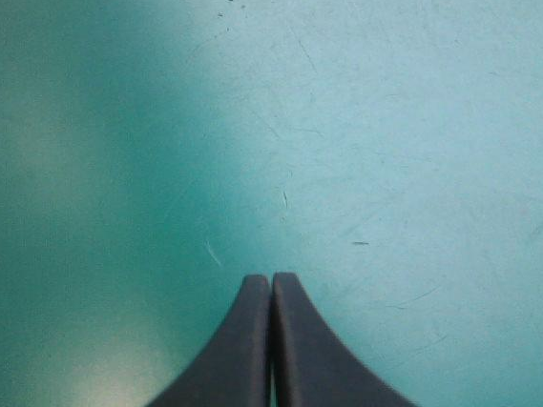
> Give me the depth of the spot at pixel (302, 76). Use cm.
30
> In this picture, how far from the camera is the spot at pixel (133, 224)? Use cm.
29
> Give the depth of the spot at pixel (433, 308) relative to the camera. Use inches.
10
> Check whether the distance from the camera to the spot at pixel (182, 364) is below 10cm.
no
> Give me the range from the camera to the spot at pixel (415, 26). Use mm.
304
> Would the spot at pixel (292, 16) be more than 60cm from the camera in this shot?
no
